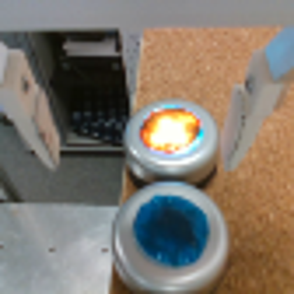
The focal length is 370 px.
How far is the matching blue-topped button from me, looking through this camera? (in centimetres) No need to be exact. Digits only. 20
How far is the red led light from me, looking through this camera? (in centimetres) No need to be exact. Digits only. 25
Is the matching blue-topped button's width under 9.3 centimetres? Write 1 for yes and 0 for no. 1
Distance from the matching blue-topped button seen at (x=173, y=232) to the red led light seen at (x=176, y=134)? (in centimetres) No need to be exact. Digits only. 8
